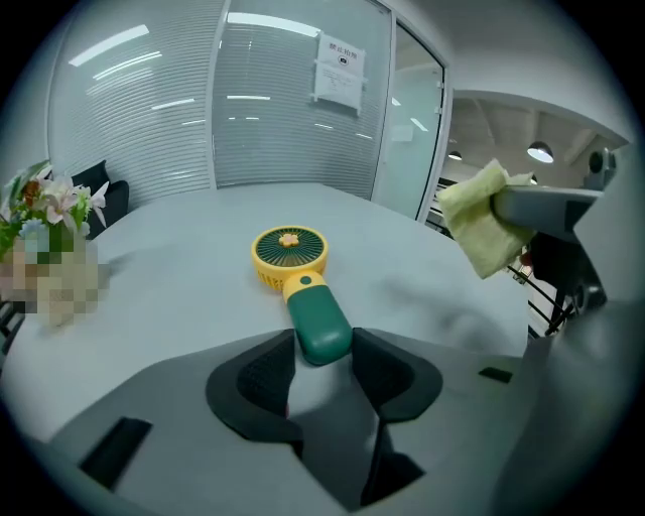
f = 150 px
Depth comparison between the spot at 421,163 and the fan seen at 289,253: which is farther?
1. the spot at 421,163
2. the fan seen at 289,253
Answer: 1
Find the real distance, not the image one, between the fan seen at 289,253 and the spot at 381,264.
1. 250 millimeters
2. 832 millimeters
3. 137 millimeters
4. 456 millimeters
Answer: 3
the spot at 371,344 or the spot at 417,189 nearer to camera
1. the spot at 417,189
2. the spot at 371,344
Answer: 2
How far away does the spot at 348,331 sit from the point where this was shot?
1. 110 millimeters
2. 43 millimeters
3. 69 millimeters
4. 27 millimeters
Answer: 1
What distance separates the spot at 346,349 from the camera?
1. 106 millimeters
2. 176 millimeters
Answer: 1
